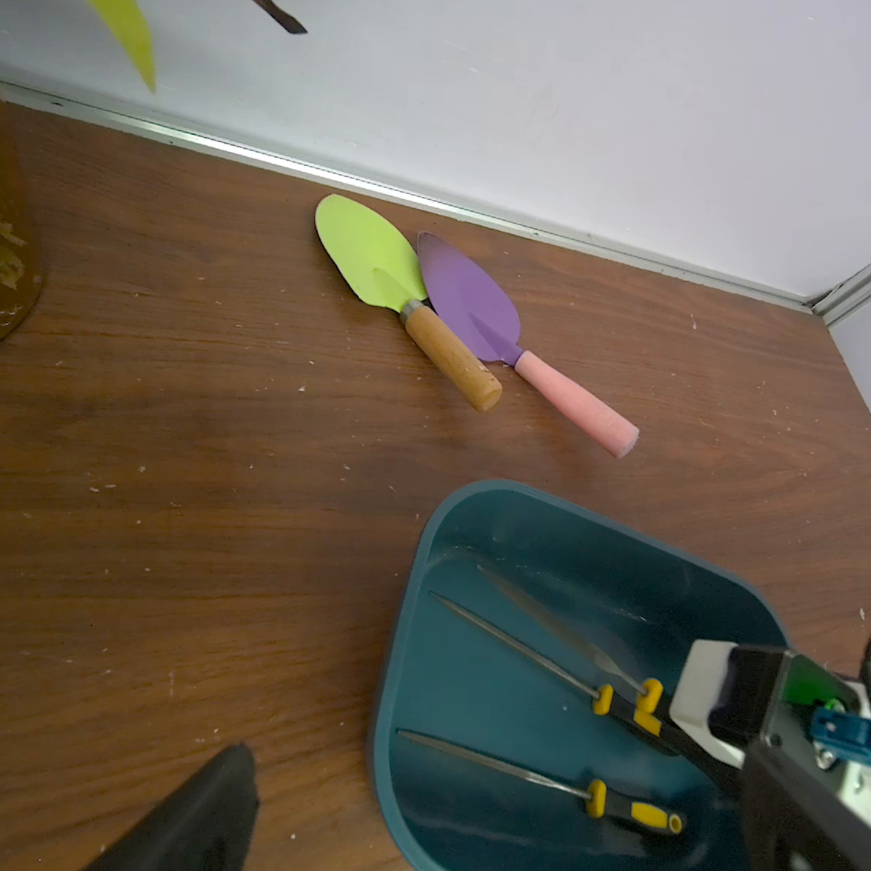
Prompt: Need to align with the purple trowel at pixel 474,307: what's my horizontal and vertical correction?
(A) left: 1 cm, then up: 2 cm (B) left: 1 cm, then down: 2 cm
Response: A

Prompt: The purple trowel at pixel 474,307: how far in front of the fingers, along the direction the hand points?
(A) 20 cm (B) 13 cm (C) 33 cm (D) 54 cm
Response: C

